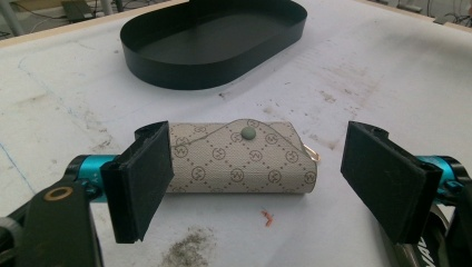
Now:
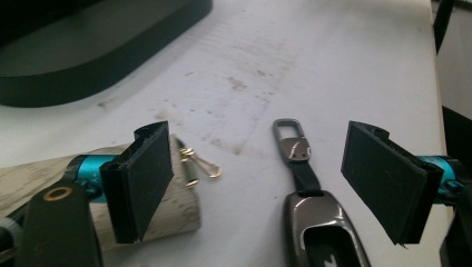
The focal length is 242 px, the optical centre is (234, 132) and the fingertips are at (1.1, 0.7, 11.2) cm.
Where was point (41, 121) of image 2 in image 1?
[179, 99]
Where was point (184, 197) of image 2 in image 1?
[307, 163]
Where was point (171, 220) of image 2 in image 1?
[295, 178]
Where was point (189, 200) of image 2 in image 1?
[311, 166]
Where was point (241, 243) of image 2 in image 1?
[340, 212]
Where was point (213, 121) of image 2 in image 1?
[310, 121]
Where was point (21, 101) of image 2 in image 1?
[164, 82]
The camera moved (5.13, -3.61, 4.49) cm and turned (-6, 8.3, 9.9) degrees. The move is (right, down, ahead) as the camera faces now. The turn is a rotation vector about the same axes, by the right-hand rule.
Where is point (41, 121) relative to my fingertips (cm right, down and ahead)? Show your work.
Same point in image 1: (179, 99)
Lens distortion: small
Corrected for the turn = (179, 99) rotated by (6, -8.3, -9.9) degrees = (132, 84)
Disparity in x = 132 - 41 = 91 px
Pixels from centre = 132 - 234 = -102 px
Depth = (focal length × move right - pixels from centre × move ahead) / disparity = (242 × 5.13 - (-102) × 4.49) / 91 = (1241.46 - (-457.98)) / 91 = 1699.44 / 91 = 18.7 cm
Right of the camera ≈ -15.1 cm
Down from the camera ≈ -0.9 cm
From the fingertips = (right, down, depth) - fingertips = (-15.1, -0.9, 18.7) - (1.1, 0.7, 11.2) = (-16.2, -1.6, 7.5) cm
Would the fingertips close on that exact spot? no
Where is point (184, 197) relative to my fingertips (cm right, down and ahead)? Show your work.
Same point in image 1: (307, 163)
Lens distortion: small
Corrected for the turn = (307, 163) rotated by (6, -8.3, -9.9) degrees = (272, 127)
Disparity in x = 272 - 184 = 88 px
Pixels from centre = 272 - 234 = 38 px
Depth = (focal length × move right - pixels from centre × move ahead) / disparity = (242 × 5.13 - 38 × 4.49) / 88 = (1241.46 - 170.62) / 88 = 1070.84 / 88 = 12.2 cm
Right of the camera = (x - centre x) × depth / focal length = (184 - 234) × 12.2 / 242 = -2.5 cm
Down from the camera = (y - centre y) × depth / focal length = (197 - 132) × 12.2 / 242 = 3.3 cm
From the fingertips = (right, down, depth) - fingertips = (-2.5, 3.3, 12.2) - (1.1, 0.7, 11.2) = (-3.6, 2.6, 1.0) cm
Would the fingertips close on that exact spot? no
